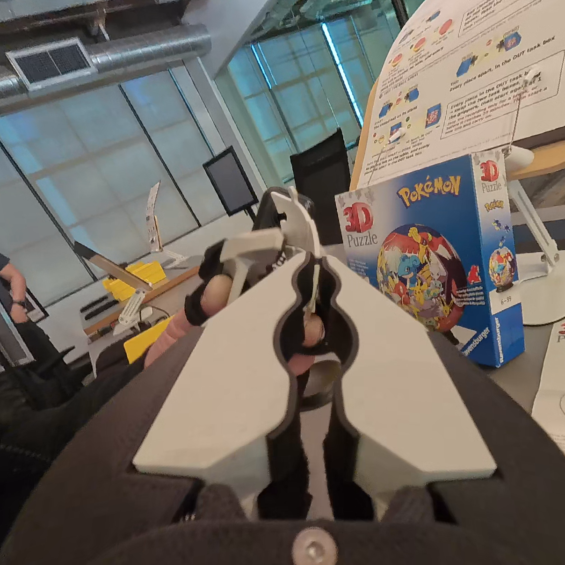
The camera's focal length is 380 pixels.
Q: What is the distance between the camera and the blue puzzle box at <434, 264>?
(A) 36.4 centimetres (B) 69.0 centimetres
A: A
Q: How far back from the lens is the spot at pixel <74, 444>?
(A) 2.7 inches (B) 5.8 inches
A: A
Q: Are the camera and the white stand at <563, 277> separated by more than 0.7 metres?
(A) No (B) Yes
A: A
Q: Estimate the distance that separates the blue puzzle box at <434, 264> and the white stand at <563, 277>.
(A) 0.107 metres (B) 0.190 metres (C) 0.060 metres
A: B
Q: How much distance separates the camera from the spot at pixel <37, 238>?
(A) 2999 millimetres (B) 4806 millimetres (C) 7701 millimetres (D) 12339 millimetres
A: B
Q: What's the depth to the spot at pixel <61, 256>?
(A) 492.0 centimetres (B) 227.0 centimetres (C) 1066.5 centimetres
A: A
